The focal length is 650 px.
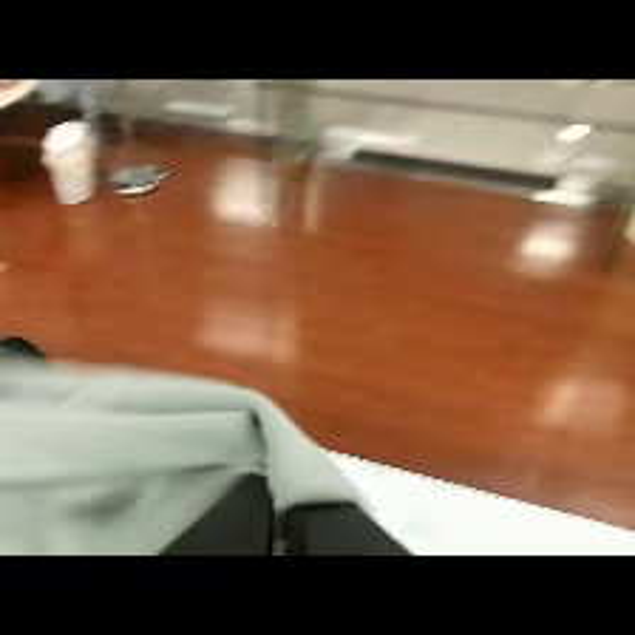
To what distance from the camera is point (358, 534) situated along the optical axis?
0.14 meters
